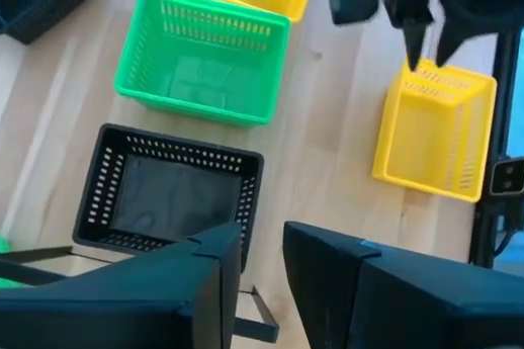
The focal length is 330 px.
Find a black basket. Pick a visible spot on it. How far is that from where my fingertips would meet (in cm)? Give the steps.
Where the fingertips would meet: at (260, 242), depth: about 11.0 cm
Black basket: at (172, 186), depth: about 37.6 cm
Forward = object depth - fingertip depth = 37.6 - 11.0 = 26.6 cm
Right of the fingertips: about -7.6 cm
Down from the fingertips: about -1.7 cm
Total distance = sqrt(forward^2 + right^2 + down^2) = sqrt(26.6^2 + (-7.6)^2 + (-1.7)^2) = 27.7 cm
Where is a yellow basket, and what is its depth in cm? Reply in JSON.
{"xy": [440, 102], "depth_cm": 44.7}
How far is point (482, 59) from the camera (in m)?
0.47
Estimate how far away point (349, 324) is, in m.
0.06
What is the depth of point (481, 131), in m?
0.39
